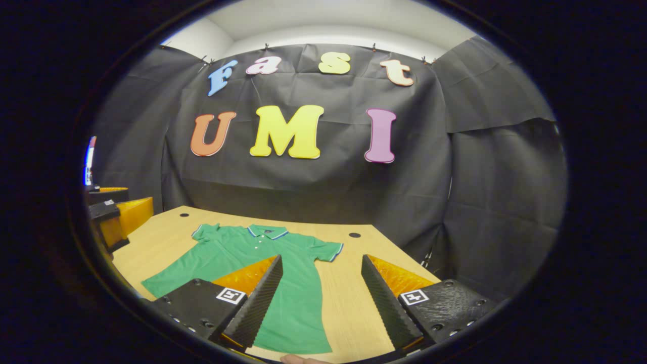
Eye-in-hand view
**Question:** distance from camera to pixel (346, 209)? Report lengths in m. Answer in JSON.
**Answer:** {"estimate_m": 0.799}

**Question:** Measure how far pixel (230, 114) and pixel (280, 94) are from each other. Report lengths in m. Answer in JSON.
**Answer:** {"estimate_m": 0.313}

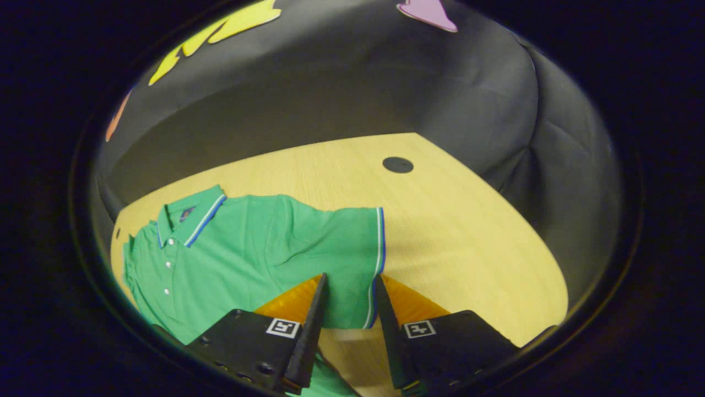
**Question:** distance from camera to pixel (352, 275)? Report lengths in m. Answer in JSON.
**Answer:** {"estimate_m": 0.145}

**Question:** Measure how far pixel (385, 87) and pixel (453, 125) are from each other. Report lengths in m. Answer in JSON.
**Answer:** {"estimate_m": 0.201}

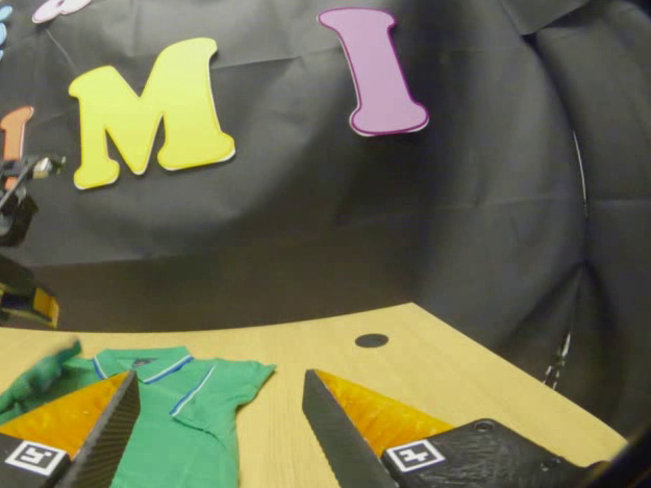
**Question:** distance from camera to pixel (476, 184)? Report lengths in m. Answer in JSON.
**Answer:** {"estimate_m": 0.594}

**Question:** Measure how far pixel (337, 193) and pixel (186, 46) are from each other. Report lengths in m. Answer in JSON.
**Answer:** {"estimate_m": 0.460}

